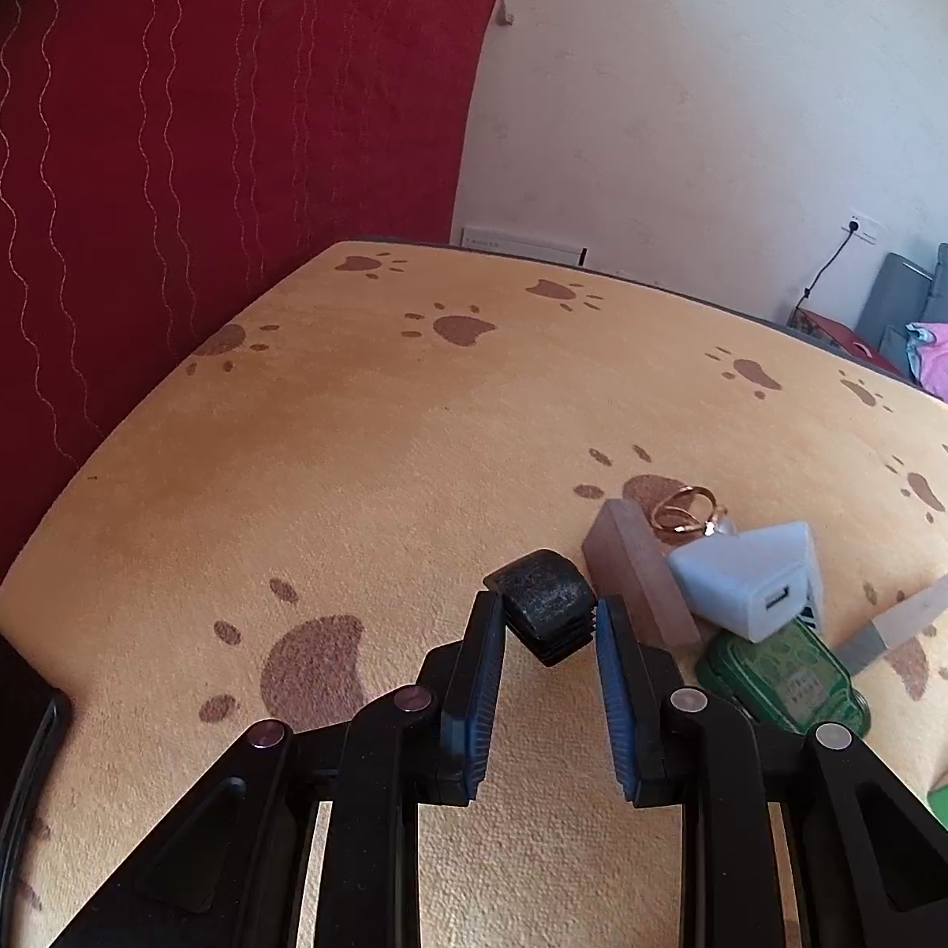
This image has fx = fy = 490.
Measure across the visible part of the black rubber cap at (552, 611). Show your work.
Physical span ≈ 3.0 cm
Edges: (521, 557), (575, 651)
Apparent span = sqrt((575 - 521)^2 + (651 - 557)^2) = 108 px
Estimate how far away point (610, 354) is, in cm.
31.1
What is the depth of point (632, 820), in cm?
11.4
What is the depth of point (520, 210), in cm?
138.3
